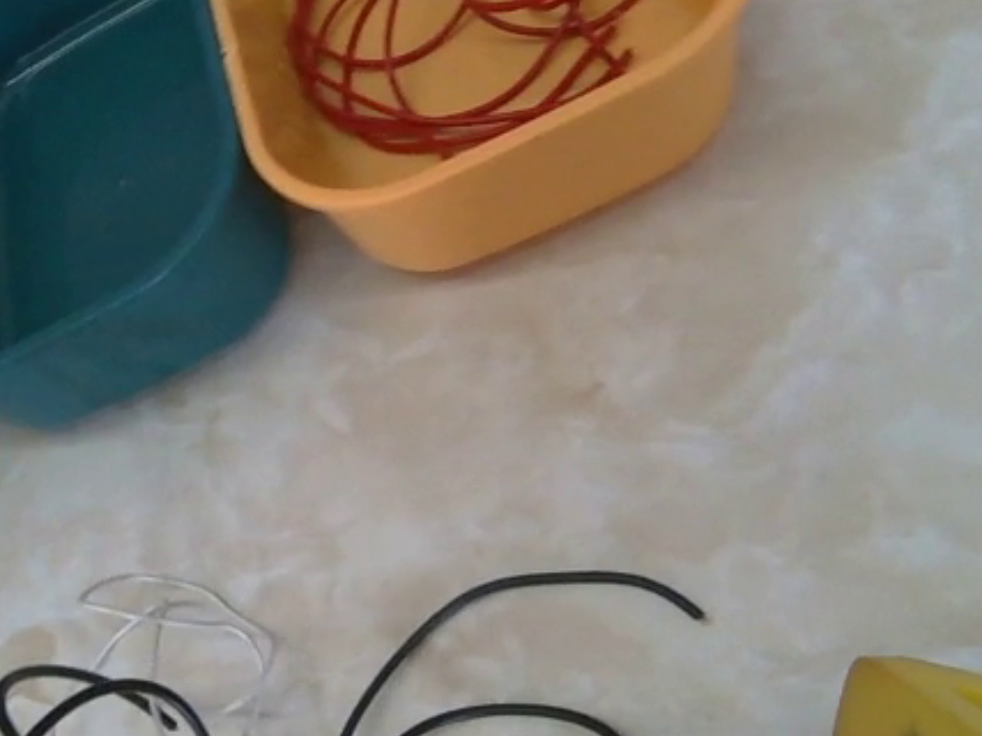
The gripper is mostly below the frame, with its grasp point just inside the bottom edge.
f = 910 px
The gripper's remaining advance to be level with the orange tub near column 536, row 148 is 185 millimeters.
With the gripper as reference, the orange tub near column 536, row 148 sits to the right.
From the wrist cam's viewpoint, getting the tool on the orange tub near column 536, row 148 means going up.
